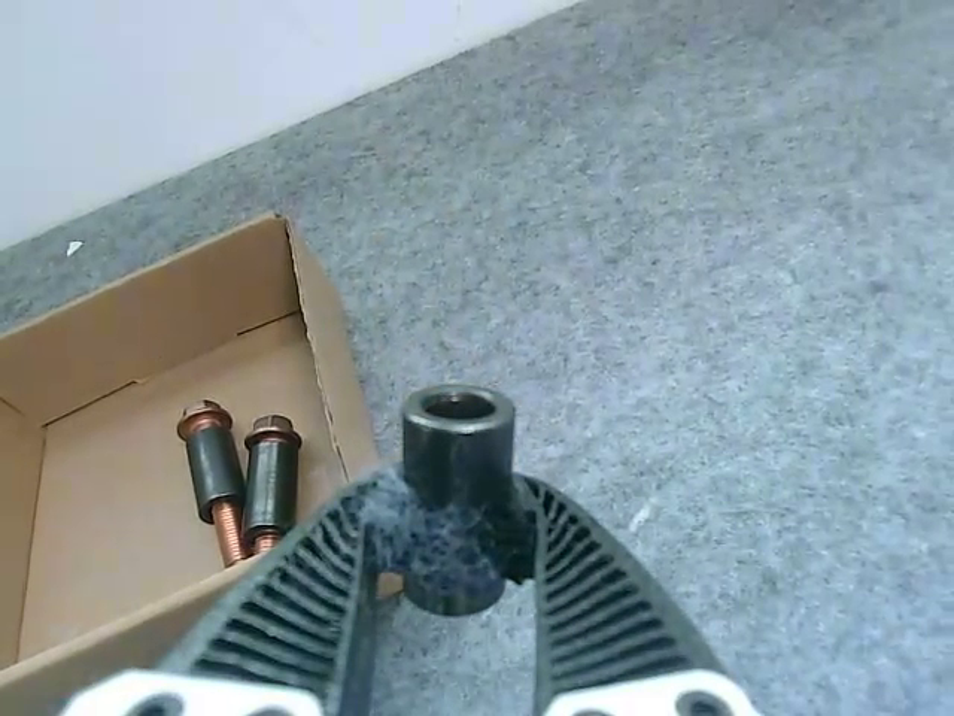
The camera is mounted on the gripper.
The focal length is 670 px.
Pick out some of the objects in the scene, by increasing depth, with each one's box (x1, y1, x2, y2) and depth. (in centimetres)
- copper bolt: [253, 531, 280, 555]; 23.4 cm
- copper bolt: [177, 400, 246, 567]; 25.4 cm
- copper bolt: [244, 415, 301, 448]; 25.5 cm
- cardboard box: [0, 216, 377, 716]; 26.2 cm

